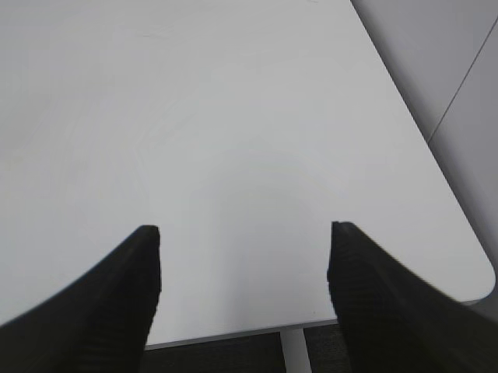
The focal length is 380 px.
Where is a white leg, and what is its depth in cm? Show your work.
Position in the image: (294, 350)
Endpoints: (283, 353), (306, 349)
Size in the image = √((306 − 283)² + (353 − 349)²) = 23 px
True size ≈ 5.4 cm
Distance from the camera = focal length × true size ÷ size in the image = 380 × 5.4 ÷ 23 = 89.2 cm
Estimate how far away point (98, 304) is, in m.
0.076
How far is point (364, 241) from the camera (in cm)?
10.3
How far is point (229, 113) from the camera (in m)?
0.465
